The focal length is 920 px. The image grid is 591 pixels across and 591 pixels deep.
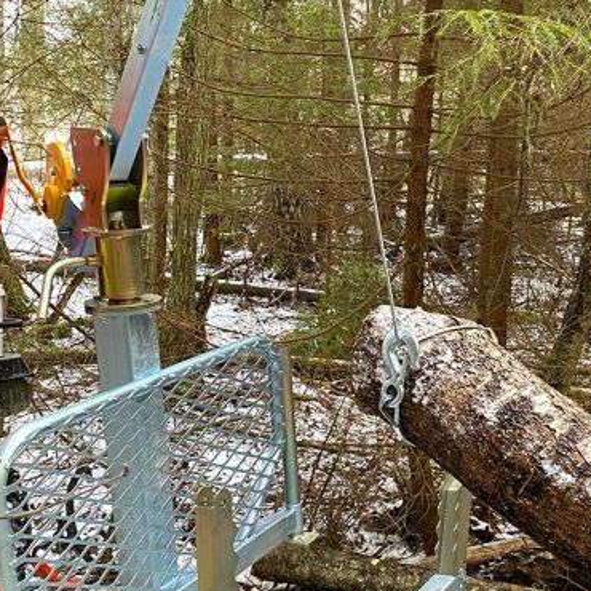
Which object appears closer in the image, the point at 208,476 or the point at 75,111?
the point at 208,476

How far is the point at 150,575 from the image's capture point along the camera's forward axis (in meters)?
2.64

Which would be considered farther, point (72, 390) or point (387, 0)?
point (72, 390)

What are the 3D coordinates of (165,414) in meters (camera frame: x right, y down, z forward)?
(-0.38, 0.35, 2.74)

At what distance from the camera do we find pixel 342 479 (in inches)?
198

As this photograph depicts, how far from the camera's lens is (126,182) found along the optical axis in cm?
294

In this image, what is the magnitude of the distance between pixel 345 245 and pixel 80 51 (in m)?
1.97

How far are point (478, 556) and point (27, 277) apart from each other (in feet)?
20.4

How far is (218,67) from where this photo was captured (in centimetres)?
590

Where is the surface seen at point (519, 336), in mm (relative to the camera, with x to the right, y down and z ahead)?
(1363, 246, 5458)

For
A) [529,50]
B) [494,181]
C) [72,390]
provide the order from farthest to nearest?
1. [72,390]
2. [494,181]
3. [529,50]

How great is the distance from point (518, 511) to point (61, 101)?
185 inches

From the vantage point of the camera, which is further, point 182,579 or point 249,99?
point 249,99

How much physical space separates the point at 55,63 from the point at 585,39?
3.14 m

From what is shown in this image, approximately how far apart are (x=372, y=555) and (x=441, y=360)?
2.60m

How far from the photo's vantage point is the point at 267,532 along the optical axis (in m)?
2.99

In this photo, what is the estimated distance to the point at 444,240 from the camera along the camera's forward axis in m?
5.25

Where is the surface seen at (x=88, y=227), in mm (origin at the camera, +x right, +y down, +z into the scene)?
(-620, -202, 2886)

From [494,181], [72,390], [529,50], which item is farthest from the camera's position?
[72,390]

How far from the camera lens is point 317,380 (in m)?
5.28

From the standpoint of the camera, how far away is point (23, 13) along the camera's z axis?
11.5 feet

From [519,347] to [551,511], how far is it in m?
3.06

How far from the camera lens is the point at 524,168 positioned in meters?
4.97
